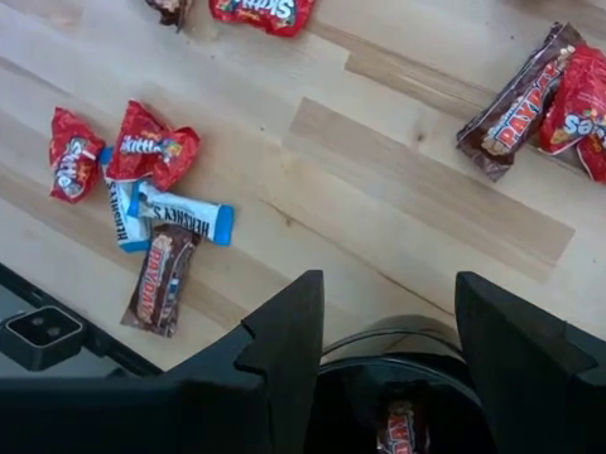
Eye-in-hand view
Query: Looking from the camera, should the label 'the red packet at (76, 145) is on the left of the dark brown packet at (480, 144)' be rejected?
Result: no
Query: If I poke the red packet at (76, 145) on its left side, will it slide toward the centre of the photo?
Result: yes
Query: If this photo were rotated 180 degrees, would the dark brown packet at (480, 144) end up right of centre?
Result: no
